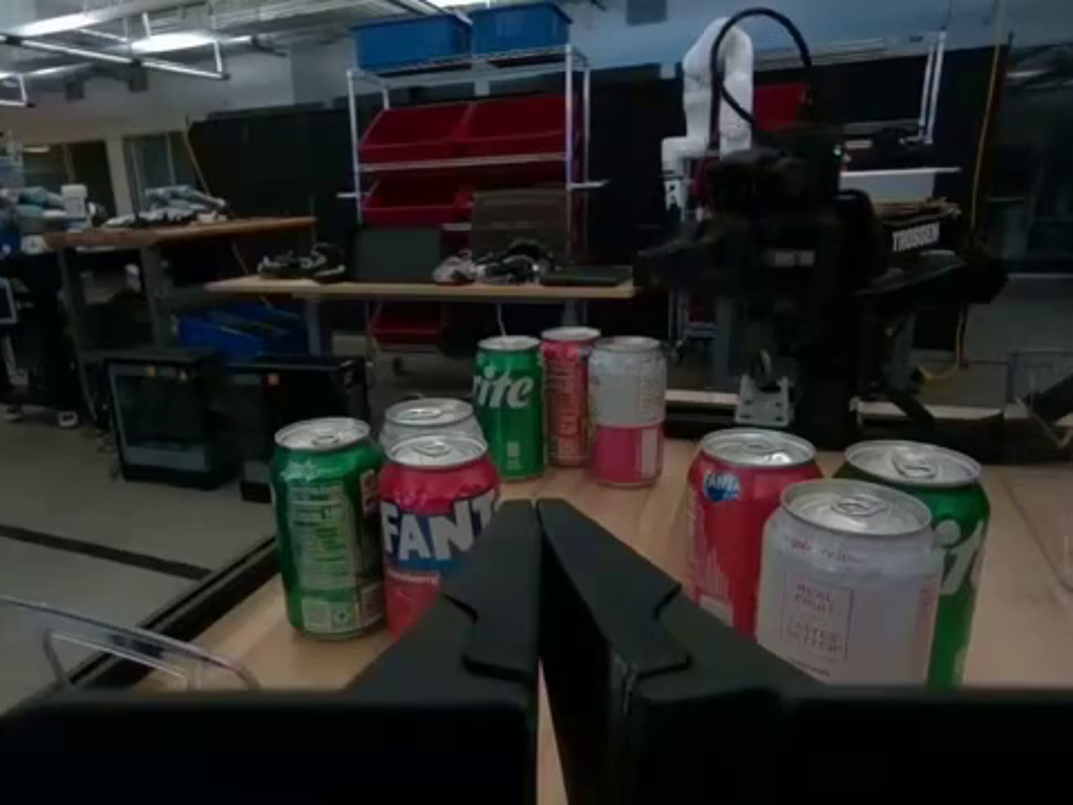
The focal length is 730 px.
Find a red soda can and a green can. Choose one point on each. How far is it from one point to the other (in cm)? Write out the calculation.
Red soda can: at (566, 338), depth ≈ 65.5 cm
Green can: at (327, 461), depth ≈ 39.1 cm
Difference in the image plane ≈ 19.2 cm
Depth difference = 65.5 - 39.1 = 26.4 cm
Total distance = √(difference in the image plane² + depth difference²) = √(19.2² + 26.4²) = 32.6 cm
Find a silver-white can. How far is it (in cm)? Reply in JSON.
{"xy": [848, 589], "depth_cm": 26.6}
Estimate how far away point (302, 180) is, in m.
4.436
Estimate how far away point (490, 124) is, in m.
3.527
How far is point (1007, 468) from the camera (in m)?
0.625
